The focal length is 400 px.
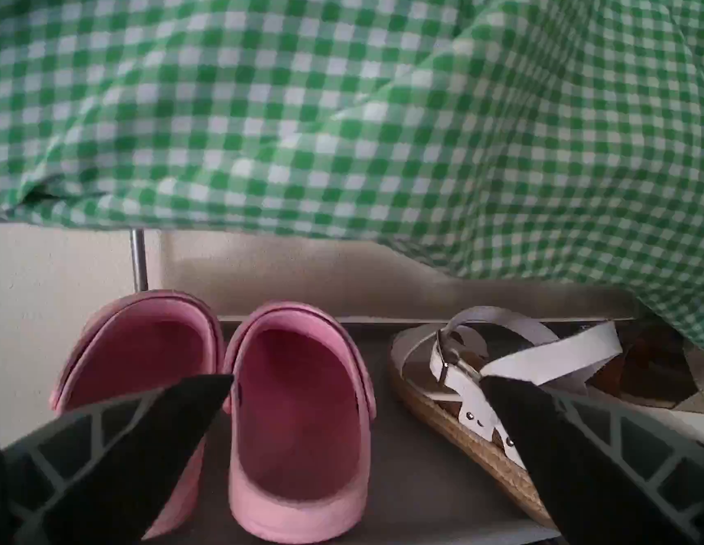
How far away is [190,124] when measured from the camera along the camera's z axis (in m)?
0.073

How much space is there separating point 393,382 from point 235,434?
0.519 feet

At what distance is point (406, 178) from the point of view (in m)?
0.074

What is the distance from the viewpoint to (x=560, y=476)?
75mm

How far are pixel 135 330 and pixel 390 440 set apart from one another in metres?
0.194

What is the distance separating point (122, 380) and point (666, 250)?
0.296 metres

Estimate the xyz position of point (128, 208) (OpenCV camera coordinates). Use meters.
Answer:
(-0.043, -0.013, 0.074)

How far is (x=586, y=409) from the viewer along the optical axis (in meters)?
0.078

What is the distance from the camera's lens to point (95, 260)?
1.285ft

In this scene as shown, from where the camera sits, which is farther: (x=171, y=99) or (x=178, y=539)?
(x=178, y=539)

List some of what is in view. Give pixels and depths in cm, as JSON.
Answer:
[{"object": "pink clogs", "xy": [296, 435], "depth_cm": 23.7}]

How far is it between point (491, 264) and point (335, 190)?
57 mm

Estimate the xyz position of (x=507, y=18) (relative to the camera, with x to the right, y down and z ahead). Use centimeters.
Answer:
(2.8, -4.6, 6.7)

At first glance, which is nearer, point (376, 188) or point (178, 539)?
point (376, 188)

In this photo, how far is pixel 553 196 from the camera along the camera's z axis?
100mm

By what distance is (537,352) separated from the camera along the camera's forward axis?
18.9 centimetres

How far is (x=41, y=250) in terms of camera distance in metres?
0.388

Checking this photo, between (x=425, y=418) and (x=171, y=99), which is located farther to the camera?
(x=425, y=418)
